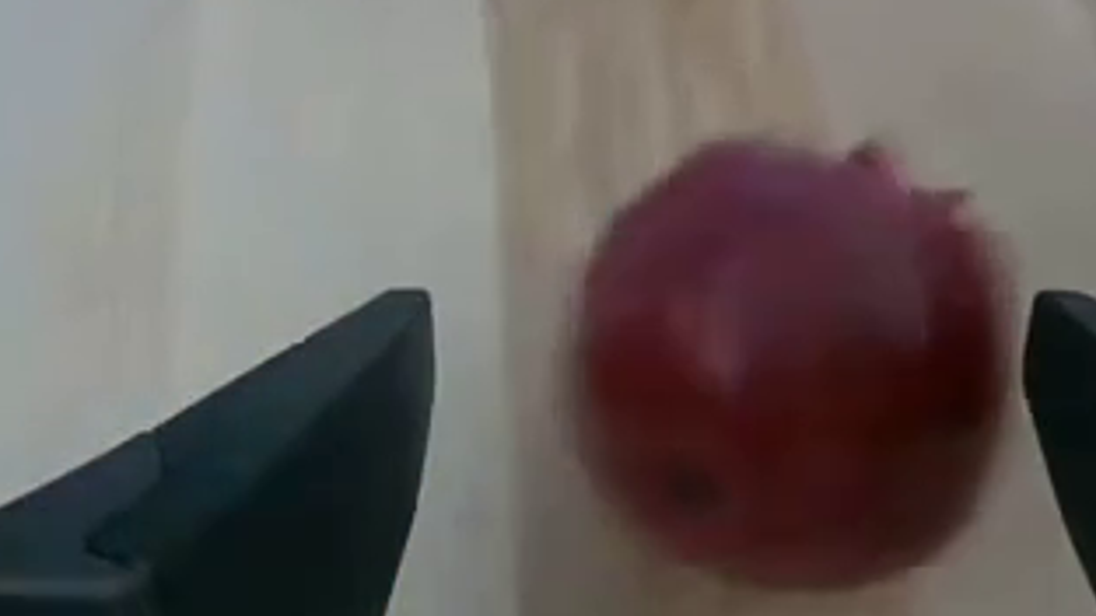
Input: Planning a pinch grasp on the small red fruit: how wide is it?
Output: 0.041 m.
Input: From the camera, how far is the small red fruit?
Output: 0.100 m.
